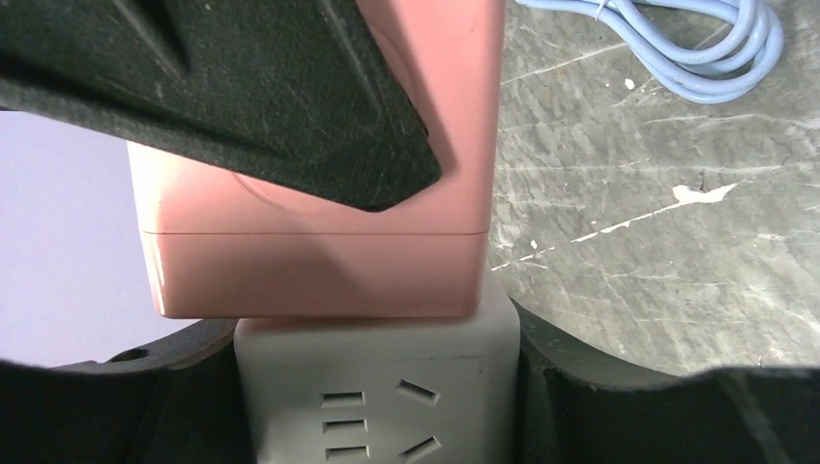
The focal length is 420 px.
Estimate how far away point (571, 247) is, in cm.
32.7
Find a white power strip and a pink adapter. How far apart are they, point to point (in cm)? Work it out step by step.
White power strip: at (385, 391), depth ≈ 8.0 cm
Pink adapter: at (263, 251), depth ≈ 7.0 cm
Offset in the image plane ≈ 3.4 cm
Depth offset = 8.0 - 7.0 = 1.0 cm
Straight-line distance = sqrt(offset in the image plane^2 + depth offset^2) = sqrt(3.4^2 + 1.0^2) = 3.5 cm
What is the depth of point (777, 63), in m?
0.209
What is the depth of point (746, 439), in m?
0.034
